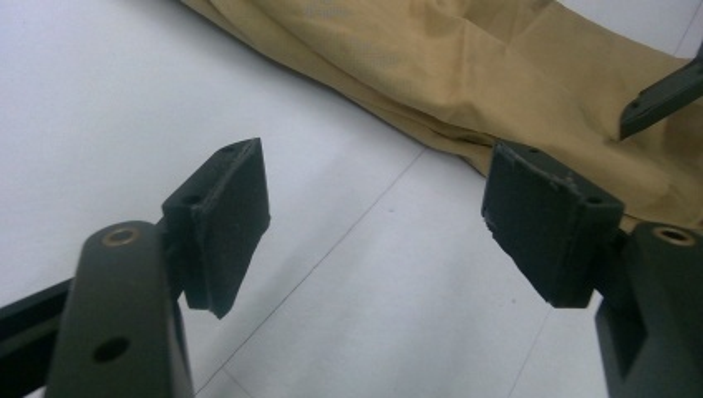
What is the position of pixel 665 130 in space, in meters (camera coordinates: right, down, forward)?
(0.181, -0.039, 0.204)

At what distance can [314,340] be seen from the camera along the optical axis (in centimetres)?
13.8

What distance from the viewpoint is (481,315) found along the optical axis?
0.508 feet

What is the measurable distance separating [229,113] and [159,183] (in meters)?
0.048

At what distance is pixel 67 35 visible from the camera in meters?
0.179

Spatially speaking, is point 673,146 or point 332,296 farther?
point 673,146

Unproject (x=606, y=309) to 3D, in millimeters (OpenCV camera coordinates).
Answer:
(54, 23, 75)

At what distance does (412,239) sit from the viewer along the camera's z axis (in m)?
0.165

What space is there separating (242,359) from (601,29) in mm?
289

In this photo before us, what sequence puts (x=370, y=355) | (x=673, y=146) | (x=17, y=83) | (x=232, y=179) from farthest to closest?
(x=673, y=146) → (x=17, y=83) → (x=370, y=355) → (x=232, y=179)

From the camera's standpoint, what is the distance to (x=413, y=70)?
0.584 feet

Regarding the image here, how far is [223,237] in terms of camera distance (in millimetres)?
82

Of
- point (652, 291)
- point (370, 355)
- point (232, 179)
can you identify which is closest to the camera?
point (652, 291)

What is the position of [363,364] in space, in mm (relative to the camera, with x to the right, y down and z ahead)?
(5, 64, 138)

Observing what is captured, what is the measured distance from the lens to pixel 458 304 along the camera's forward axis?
6.12 inches

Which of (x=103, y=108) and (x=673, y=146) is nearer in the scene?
(x=103, y=108)

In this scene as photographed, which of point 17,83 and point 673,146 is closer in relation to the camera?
point 17,83

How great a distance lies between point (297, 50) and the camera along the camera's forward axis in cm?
18.5

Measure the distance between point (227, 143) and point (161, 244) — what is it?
0.345ft

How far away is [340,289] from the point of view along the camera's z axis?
14.9 centimetres

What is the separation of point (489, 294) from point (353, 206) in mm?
72

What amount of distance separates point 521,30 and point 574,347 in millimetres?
195

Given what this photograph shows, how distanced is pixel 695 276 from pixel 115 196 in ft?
0.589
